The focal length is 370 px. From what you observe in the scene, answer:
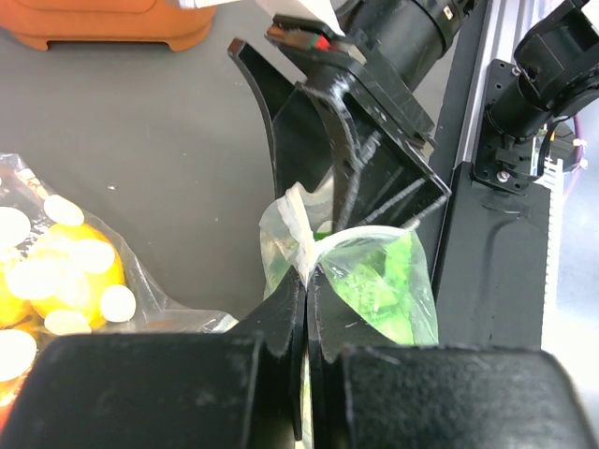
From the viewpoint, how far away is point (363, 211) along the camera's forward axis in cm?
19.1

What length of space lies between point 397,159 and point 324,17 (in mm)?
73

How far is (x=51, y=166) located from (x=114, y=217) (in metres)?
0.083

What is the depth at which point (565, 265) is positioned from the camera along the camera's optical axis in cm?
40.3

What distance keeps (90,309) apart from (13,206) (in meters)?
0.091

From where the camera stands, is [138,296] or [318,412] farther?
[138,296]

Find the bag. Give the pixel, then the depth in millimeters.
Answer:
[304,234], 162 millimeters

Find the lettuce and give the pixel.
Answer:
(379, 281)

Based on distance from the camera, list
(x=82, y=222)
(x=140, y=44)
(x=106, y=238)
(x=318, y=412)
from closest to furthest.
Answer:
(x=318, y=412) → (x=82, y=222) → (x=106, y=238) → (x=140, y=44)

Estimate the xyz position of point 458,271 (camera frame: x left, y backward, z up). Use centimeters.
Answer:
(-16.0, -37.9, -4.9)

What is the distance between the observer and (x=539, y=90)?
358 mm

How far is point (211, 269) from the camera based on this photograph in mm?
343

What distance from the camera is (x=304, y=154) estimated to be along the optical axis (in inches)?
9.67

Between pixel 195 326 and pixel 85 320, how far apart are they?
76 mm

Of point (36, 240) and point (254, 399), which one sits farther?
point (36, 240)

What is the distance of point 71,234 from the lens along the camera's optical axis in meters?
0.271

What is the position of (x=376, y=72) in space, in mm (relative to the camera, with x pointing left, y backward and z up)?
(-31, -157, 66)

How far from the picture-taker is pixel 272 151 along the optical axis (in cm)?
23.5

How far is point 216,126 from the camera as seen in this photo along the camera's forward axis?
0.397 metres
